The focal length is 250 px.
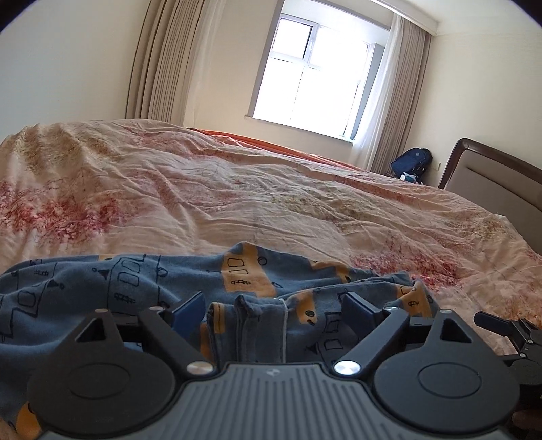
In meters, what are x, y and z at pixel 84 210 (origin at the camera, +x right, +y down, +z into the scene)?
(-0.227, -0.029, 0.239)

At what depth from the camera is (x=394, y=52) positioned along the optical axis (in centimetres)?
203.0

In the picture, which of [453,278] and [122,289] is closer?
[122,289]

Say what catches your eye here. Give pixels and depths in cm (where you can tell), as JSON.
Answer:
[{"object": "padded headboard", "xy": [491, 182]}, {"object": "wrinkled peach quilt", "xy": [271, 196], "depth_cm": 39.0}, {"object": "blue backpack", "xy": [412, 162], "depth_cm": 218.5}]

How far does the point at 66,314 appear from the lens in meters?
0.116

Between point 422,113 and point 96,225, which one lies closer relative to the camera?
point 96,225

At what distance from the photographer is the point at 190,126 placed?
227.1cm

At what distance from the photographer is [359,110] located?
2959mm

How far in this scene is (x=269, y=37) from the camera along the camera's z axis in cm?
203.7

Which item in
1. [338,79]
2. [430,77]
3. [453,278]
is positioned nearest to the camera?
[453,278]

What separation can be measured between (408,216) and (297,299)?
0.452 meters

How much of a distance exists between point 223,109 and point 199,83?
1.287 feet

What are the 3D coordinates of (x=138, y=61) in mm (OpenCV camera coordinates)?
(-1378, -1772, 1834)

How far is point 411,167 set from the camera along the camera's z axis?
2.169 m

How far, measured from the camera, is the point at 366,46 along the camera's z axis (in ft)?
8.654

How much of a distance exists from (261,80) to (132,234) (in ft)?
8.547

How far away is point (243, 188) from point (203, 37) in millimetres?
2407

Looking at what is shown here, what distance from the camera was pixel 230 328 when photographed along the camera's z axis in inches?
6.09
